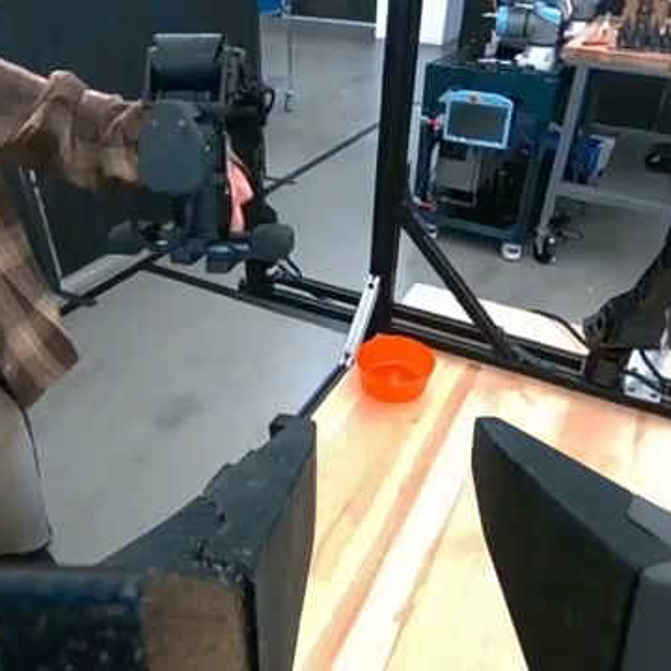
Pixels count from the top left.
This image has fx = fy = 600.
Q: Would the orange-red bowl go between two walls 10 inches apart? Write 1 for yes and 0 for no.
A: 1
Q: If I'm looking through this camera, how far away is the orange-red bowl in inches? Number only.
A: 35.9
